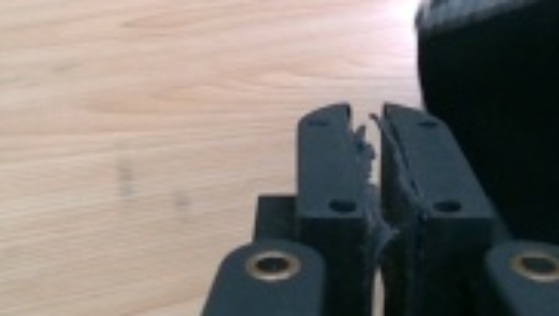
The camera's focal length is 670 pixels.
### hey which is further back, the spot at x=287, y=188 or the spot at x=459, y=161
spot at x=287, y=188

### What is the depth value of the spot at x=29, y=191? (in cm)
26.2

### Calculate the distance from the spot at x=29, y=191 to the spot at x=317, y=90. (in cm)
13.1

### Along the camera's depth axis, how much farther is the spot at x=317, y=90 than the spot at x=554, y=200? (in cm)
20.3

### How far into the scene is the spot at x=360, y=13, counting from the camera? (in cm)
34.3

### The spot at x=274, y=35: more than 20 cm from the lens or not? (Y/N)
Y

